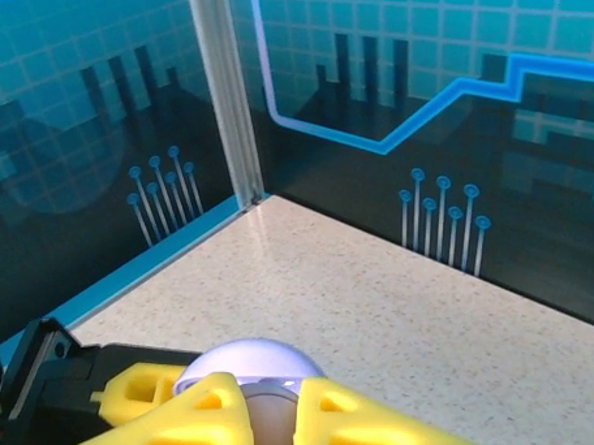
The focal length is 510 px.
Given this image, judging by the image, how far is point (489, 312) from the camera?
631 mm

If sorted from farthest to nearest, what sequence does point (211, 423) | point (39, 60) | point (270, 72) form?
1. point (270, 72)
2. point (39, 60)
3. point (211, 423)

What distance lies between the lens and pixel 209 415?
0.075 m

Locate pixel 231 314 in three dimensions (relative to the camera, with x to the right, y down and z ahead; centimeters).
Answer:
(-8.8, 12.2, 67.9)

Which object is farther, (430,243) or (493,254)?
(430,243)

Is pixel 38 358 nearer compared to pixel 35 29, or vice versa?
pixel 38 358

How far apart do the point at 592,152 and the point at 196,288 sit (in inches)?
20.20

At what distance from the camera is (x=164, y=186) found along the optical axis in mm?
822

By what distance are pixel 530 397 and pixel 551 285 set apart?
146mm

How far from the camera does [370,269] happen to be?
28.31 inches

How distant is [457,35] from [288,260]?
37.8cm

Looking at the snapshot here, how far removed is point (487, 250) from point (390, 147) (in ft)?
0.589

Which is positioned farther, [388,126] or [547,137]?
[388,126]

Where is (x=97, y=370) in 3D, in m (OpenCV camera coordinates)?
(-0.069, 0.051, 0.172)

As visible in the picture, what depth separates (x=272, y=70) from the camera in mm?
762

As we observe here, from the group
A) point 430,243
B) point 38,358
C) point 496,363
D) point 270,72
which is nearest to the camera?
point 38,358

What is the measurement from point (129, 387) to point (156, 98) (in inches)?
25.76

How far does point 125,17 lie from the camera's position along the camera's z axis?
679mm

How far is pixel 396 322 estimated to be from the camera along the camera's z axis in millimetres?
636

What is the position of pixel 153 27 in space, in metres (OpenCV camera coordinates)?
(-0.206, -0.279, 0.713)

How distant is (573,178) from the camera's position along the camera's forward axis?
534 mm

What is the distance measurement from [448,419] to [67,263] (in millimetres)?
554

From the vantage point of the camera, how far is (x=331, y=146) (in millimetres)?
757
